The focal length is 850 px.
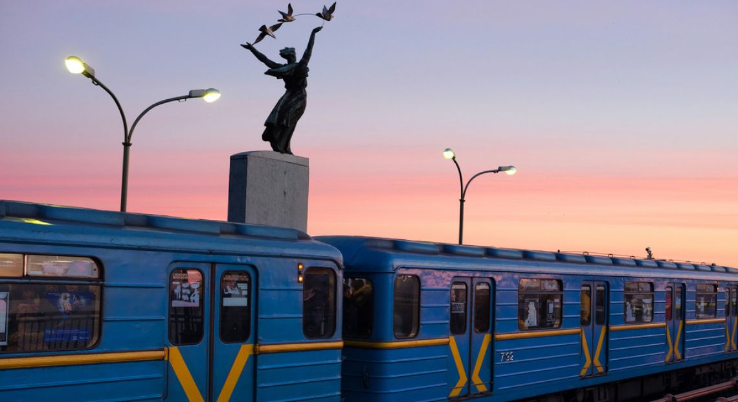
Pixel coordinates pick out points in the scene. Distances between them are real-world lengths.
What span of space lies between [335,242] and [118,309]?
481 centimetres

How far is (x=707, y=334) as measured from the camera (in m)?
22.5

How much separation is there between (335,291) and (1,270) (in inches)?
176

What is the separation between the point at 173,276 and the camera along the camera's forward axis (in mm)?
8734

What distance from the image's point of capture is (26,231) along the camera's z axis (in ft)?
24.2

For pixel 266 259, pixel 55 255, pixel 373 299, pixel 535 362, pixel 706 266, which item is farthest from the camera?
pixel 706 266

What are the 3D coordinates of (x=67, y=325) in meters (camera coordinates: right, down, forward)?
(-2.70, 1.11, 7.65)

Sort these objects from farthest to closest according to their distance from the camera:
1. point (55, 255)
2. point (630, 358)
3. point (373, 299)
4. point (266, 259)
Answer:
point (630, 358), point (373, 299), point (266, 259), point (55, 255)

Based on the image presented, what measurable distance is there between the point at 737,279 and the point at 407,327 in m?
16.3

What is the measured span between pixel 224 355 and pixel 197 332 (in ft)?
1.42

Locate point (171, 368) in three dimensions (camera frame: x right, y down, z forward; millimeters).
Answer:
(-1984, 1679, 8562)

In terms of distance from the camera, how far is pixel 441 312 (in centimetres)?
1253

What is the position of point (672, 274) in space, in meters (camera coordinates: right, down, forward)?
(7.24, 1.75, 20.34)

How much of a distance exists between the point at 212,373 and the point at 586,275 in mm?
9477

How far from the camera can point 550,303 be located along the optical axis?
599 inches

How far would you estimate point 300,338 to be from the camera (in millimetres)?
10133

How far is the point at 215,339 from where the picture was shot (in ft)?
29.7

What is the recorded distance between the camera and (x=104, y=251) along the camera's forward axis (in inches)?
316

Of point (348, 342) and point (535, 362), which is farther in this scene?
point (535, 362)

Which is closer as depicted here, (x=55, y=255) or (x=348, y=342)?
(x=55, y=255)

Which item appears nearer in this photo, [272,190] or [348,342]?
[348,342]

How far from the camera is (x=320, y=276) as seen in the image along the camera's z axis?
34.6 feet

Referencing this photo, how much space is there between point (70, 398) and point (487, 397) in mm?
7482
